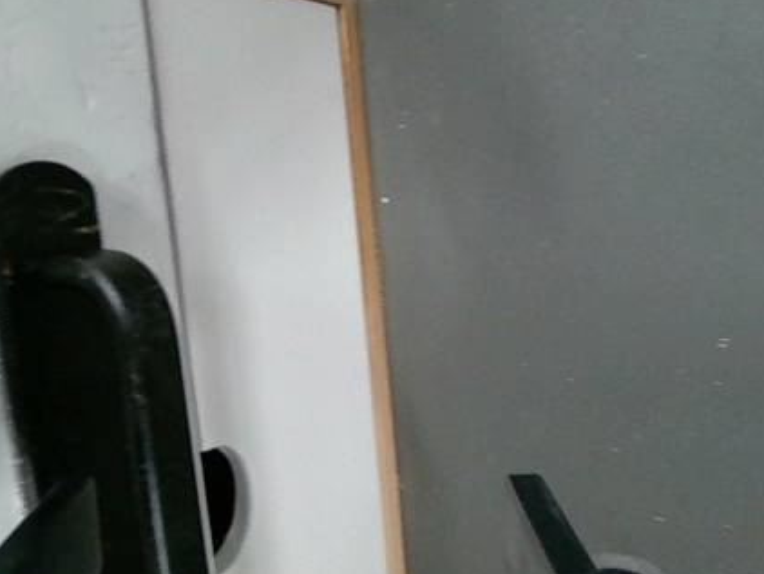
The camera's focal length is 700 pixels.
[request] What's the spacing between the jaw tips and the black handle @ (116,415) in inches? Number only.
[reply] 2
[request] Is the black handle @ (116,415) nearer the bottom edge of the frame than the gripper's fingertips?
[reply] no
